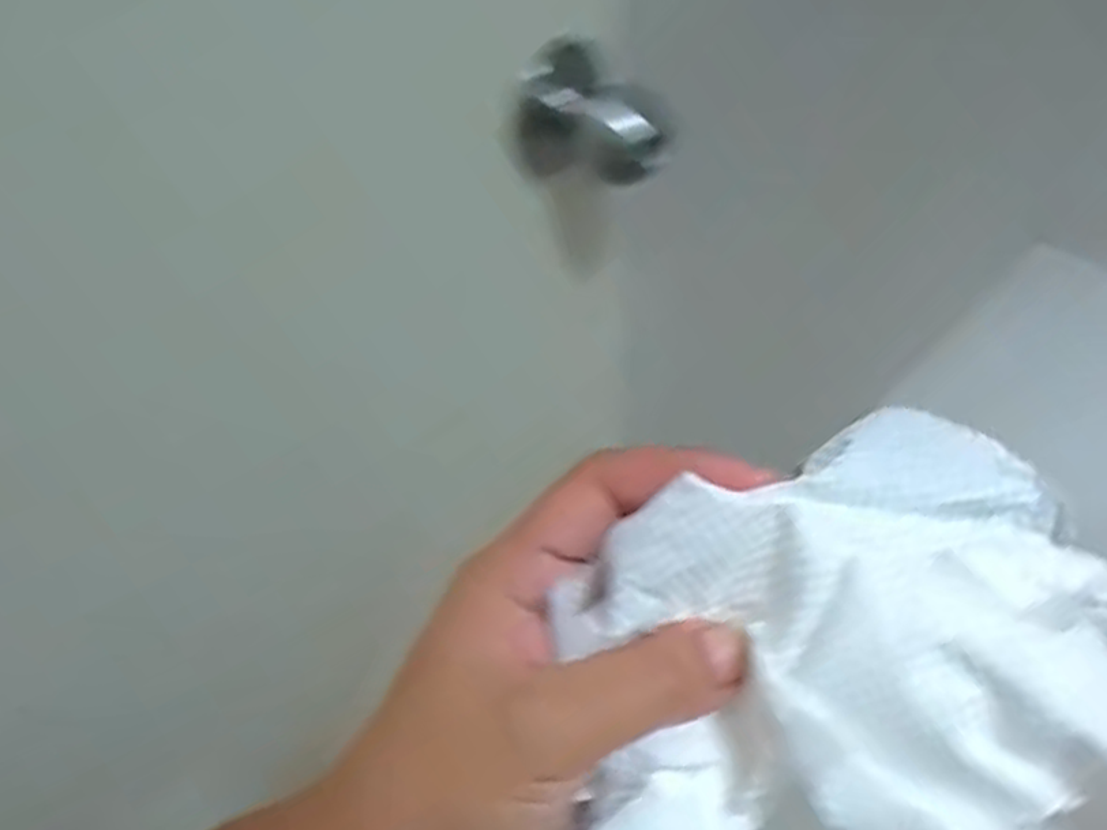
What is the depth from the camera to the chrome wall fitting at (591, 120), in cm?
53.7
